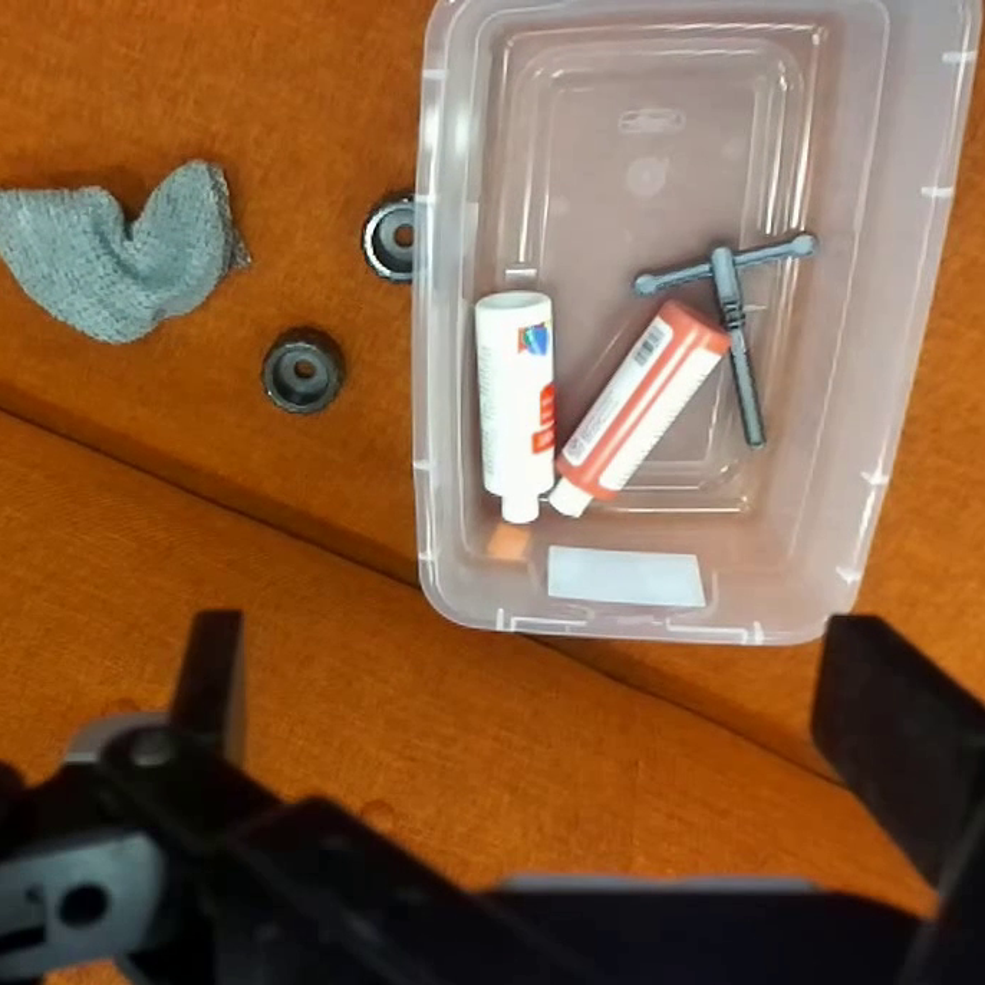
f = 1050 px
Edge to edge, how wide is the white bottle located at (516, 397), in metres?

0.053

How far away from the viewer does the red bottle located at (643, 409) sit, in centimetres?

72.5

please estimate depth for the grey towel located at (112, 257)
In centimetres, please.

72.1

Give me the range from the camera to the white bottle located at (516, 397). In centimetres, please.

73.9

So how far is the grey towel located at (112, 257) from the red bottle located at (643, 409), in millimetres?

379

